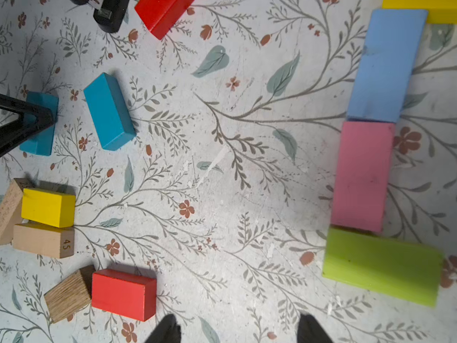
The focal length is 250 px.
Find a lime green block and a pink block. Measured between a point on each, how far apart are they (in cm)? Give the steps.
Lime green block: pixel (392, 267), depth ~ 14.3 cm
Pink block: pixel (367, 138), depth ~ 14.8 cm
Gap across the image ~ 7.1 cm
Depth gap = 14.8 - 14.3 = 0.5 cm
Total distance = sqrt(gap across the image**2 + depth gap**2) = sqrt(7.1**2 + 0.5**2) = 7.1 cm
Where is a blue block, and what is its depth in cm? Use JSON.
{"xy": [394, 32], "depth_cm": 14.4}
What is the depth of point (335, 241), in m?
0.15
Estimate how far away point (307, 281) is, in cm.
17.4
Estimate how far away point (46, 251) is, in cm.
24.7
